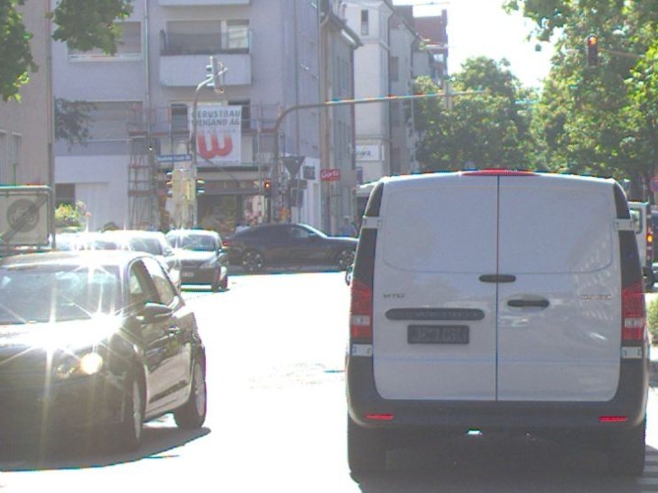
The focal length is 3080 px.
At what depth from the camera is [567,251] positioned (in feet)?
59.5

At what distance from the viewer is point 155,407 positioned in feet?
72.3

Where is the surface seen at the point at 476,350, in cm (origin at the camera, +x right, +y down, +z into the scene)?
(87, 61, 1816)

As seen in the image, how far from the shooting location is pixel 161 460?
20.8 meters

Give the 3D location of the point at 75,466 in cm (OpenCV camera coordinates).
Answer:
(-167, 144, 2027)

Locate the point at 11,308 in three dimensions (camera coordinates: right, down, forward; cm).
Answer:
(-245, 48, 2387)

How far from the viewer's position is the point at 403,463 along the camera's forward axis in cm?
1860

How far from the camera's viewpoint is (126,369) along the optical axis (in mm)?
22064

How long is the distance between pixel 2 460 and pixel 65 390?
667 millimetres

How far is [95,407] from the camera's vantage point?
2170cm

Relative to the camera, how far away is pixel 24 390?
21.7m

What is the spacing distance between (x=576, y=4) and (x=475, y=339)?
25.3 meters

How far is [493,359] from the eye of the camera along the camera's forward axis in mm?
18133

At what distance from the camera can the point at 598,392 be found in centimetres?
1808

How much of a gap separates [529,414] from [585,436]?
1.17 meters
